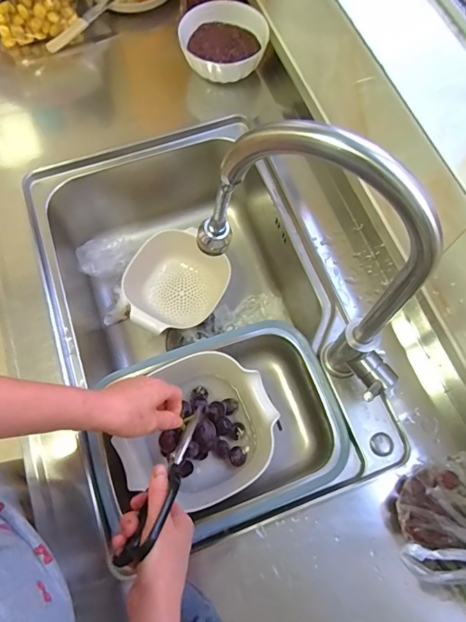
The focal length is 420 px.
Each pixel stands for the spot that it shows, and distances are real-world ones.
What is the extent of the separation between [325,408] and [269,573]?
22.0 cm

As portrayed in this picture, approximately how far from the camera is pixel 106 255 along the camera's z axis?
2.761ft

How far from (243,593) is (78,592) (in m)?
0.215

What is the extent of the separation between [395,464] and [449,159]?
1.285ft

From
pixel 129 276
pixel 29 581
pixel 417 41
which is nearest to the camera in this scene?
pixel 29 581

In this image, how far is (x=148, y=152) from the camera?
0.774 meters

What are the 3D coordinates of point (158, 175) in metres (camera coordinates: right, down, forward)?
(-0.151, -0.276, 0.859)

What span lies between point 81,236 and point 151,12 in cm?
47.7

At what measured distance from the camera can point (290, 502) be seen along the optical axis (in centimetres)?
55.1

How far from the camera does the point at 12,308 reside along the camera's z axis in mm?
642

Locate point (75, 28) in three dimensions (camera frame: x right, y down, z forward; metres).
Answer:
(-0.307, -0.549, 0.820)

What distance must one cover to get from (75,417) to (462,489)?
46.2 centimetres

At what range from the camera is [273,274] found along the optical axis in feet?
2.908

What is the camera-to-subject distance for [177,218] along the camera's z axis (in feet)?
3.026

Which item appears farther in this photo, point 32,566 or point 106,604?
point 106,604

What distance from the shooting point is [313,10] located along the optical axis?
73.5cm

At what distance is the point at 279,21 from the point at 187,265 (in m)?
0.491

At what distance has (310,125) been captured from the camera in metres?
0.300

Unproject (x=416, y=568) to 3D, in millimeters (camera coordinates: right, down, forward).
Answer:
(167, 233, 379)

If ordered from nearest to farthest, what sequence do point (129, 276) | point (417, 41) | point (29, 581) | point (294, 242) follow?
point (29, 581) → point (417, 41) → point (294, 242) → point (129, 276)

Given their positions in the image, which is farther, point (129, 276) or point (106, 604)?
point (129, 276)

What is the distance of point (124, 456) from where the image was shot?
0.567 metres

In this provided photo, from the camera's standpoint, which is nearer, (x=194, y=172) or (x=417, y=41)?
(x=417, y=41)
